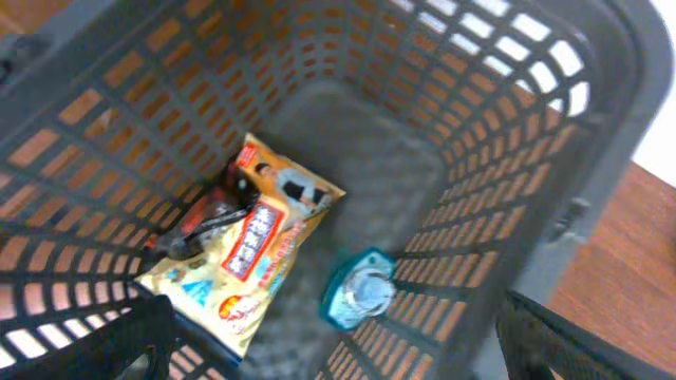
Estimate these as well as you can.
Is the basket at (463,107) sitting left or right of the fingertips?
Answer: right
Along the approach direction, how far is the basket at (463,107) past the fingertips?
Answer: 28.9 cm
